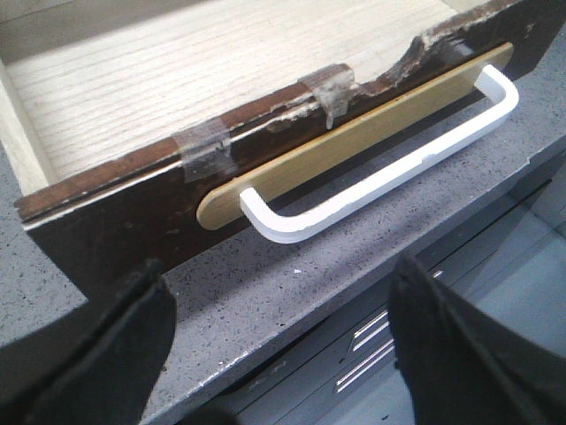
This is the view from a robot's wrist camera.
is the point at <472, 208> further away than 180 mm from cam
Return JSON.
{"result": true}
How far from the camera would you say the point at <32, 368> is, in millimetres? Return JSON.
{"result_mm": 66}
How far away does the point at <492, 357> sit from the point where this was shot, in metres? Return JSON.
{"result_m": 0.072}
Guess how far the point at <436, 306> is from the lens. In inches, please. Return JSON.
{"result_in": 3.5}
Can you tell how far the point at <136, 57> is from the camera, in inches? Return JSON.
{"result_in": 11.4}
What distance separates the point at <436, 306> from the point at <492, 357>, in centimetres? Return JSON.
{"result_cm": 1.8}
